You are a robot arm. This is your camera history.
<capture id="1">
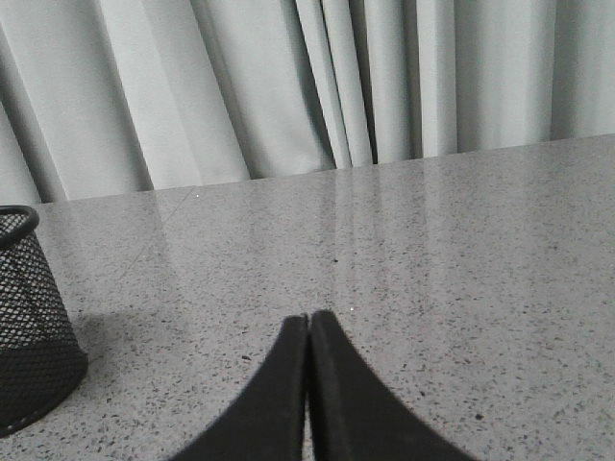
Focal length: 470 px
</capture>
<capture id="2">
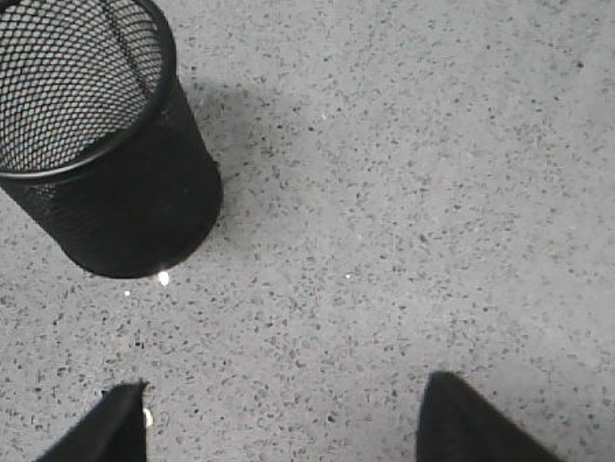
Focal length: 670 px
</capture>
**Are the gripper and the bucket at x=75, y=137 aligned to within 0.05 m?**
nope

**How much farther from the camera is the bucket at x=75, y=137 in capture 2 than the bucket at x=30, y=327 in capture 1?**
0.079 m

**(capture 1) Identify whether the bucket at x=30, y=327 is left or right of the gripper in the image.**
left

